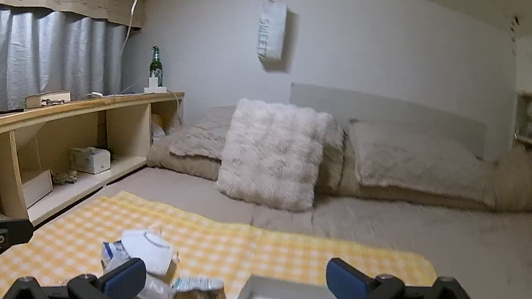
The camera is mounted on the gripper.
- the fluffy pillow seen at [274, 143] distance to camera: 91.8 centimeters
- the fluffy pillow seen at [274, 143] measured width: 34.2 centimeters
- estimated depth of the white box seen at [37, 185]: 69.4 centimeters
